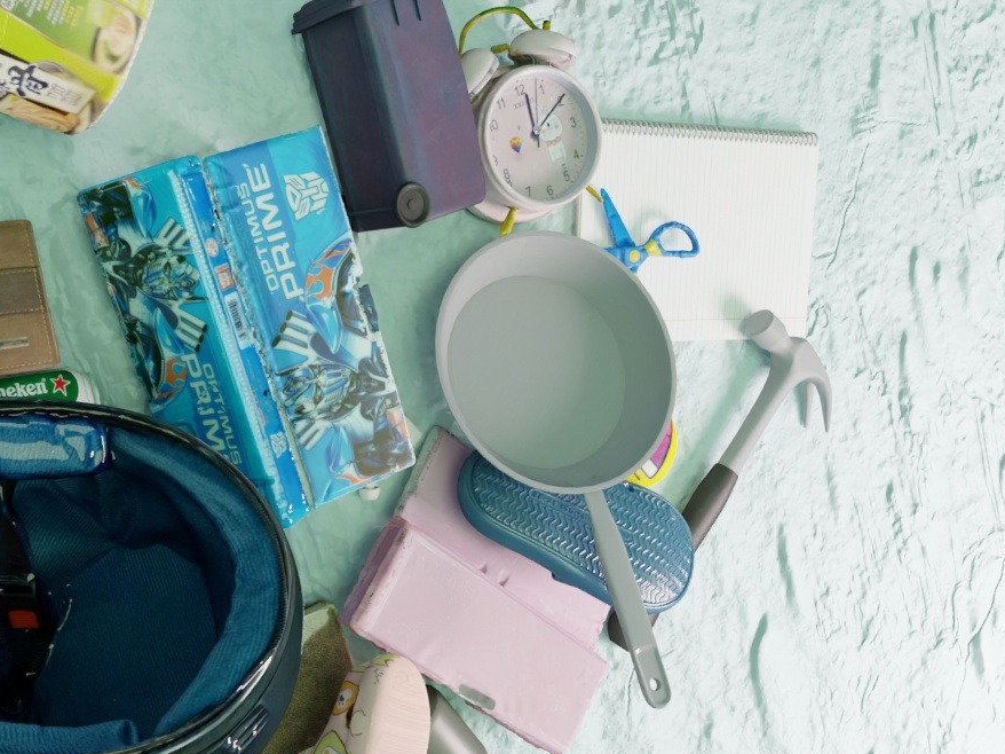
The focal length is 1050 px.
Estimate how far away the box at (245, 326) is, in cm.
68.1
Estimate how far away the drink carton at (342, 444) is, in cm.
76.6
